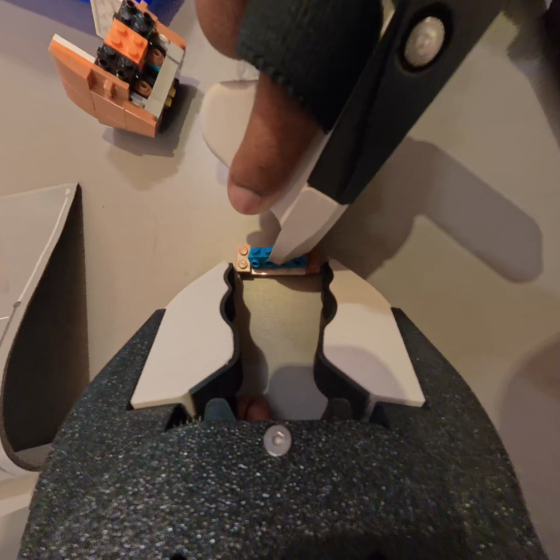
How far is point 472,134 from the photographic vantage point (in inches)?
6.45

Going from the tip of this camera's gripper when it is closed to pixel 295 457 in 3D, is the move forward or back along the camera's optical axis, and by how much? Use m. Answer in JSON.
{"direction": "back", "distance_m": 0.097}

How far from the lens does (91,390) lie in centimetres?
6.3

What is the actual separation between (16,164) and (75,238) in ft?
0.239

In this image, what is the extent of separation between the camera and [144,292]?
144 millimetres

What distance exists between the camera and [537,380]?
0.435ft

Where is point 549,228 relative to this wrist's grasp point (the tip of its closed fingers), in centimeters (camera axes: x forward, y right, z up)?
(0.6, 17.3, 2.3)

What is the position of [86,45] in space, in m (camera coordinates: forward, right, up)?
(0.180, -0.148, 0.179)

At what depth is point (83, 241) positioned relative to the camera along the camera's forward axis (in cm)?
15.0

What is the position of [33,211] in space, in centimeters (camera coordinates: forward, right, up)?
(14.7, -15.4, 4.3)

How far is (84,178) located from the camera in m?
0.159

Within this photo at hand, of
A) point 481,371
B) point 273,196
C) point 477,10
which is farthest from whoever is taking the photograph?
point 481,371

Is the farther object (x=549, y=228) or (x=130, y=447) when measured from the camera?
(x=549, y=228)

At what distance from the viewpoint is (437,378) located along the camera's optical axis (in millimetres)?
66

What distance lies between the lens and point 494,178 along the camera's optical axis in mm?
157

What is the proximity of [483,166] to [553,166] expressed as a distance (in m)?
0.047

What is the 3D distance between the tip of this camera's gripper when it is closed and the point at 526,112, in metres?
0.209

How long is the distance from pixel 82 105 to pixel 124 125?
0.072ft

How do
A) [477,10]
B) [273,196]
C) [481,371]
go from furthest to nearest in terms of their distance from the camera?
[481,371]
[273,196]
[477,10]

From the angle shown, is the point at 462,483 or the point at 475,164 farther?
the point at 475,164

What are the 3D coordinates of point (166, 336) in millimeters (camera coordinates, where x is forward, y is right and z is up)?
(79, -39, -19)

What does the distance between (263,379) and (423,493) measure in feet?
0.327

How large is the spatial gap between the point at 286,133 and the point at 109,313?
0.143 m

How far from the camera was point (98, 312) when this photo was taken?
14.2cm

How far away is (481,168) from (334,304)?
15.6cm

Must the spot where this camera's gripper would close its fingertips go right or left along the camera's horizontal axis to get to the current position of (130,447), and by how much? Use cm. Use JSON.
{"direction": "left", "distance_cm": 3.3}

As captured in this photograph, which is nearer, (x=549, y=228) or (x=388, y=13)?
(x=388, y=13)
